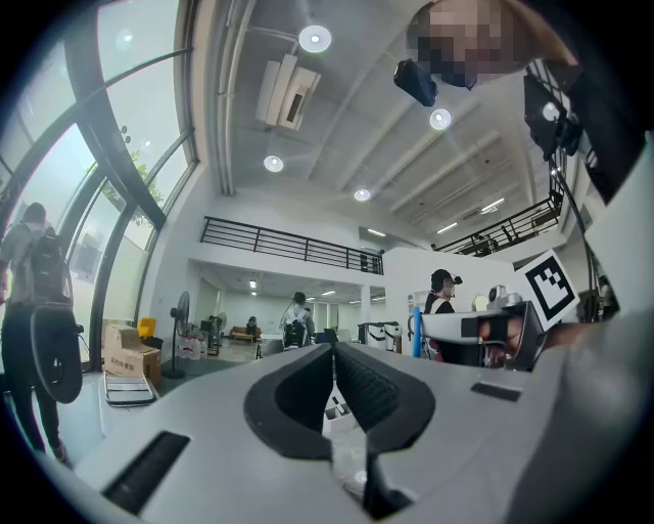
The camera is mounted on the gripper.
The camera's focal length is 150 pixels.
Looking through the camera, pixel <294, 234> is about 4.5 metres away.
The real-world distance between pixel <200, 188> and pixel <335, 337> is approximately 4.6 metres.
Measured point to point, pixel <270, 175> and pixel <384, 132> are 3.8 metres apart.
